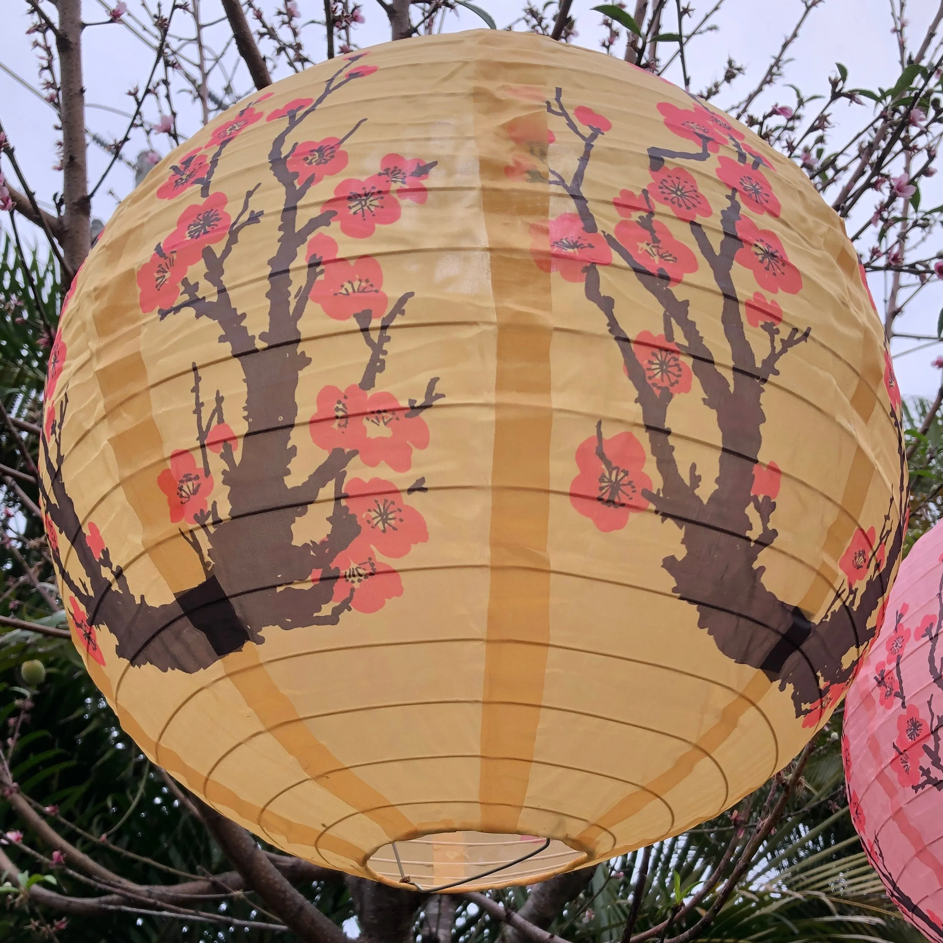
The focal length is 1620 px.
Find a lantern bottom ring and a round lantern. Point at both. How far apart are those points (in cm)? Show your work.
Lantern bottom ring: pixel (471, 860), depth ≈ 79.1 cm
Round lantern: pixel (471, 459), depth ≈ 60.0 cm
Offset in the image plane ≈ 19.4 cm
Depth offset = 79.1 - 60.0 = 19.1 cm
Straight-line distance = √(offset in the image plane² + depth offset²) = √(19.4² + 19.1²) = 27.2 cm
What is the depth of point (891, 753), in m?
0.987
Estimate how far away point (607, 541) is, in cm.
60.6
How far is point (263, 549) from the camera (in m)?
0.618
